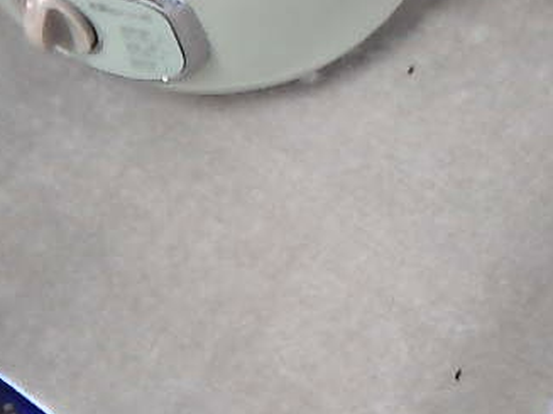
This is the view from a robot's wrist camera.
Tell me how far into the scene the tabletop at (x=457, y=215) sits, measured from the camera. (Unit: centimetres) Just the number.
40.0

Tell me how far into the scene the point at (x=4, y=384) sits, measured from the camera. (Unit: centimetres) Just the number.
38.7

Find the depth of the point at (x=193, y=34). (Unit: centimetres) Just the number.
33.5

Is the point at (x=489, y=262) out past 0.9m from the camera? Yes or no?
no

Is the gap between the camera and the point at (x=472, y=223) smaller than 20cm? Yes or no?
no

